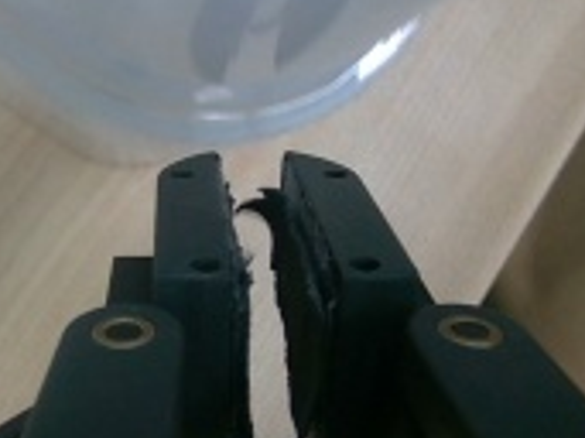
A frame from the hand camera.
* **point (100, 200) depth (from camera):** 20 cm
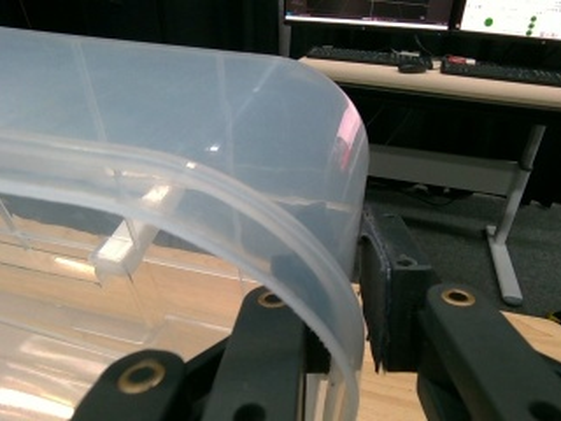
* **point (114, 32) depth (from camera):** 150 cm
